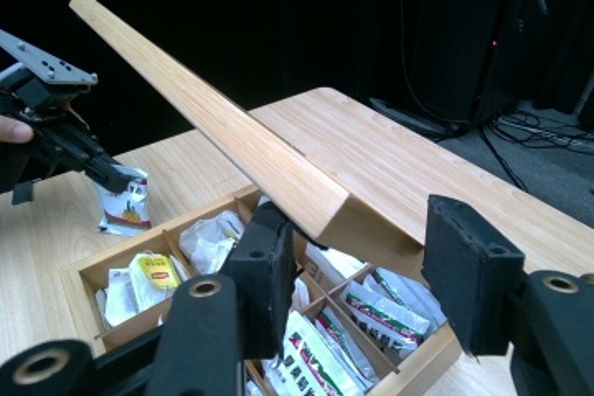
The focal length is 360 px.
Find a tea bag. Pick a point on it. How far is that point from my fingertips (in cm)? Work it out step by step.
Where the fingertips would meet: at (359, 218), depth ≈ 11.2 cm
Tea bag: at (124, 205), depth ≈ 39.3 cm
Forward = object depth - fingertip depth = 39.3 - 11.2 = 28.1 cm
Right of the fingertips ≈ -23.6 cm
Down from the fingertips ≈ 0.2 cm
Straight-line distance = √(forward² + right² + down²) = √(28.1² + (-23.6)² + 0.2²) = 36.7 cm
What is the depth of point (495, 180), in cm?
48.7
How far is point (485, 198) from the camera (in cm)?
46.0
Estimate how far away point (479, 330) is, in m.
0.075
